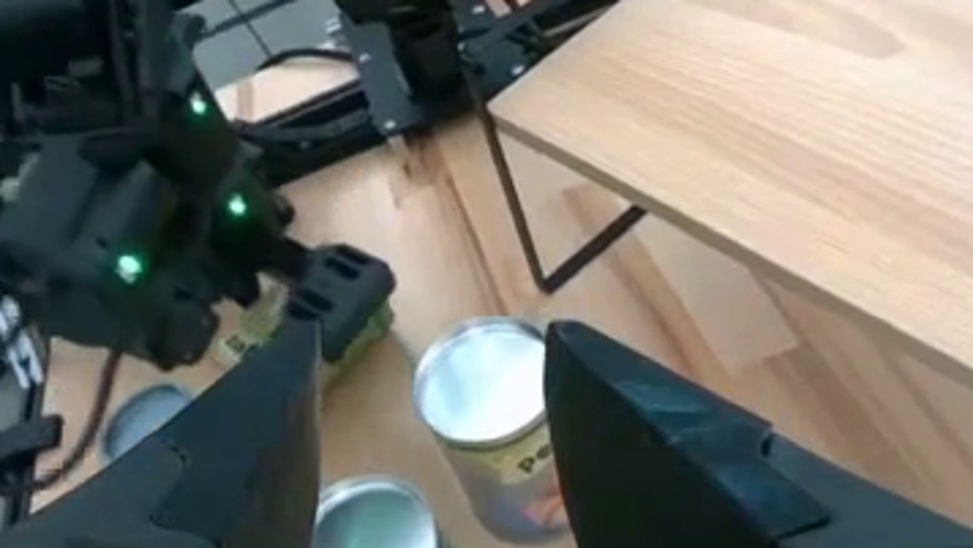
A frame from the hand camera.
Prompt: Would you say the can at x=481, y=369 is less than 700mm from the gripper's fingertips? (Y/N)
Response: Y

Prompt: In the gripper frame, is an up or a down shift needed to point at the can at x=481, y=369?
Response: down

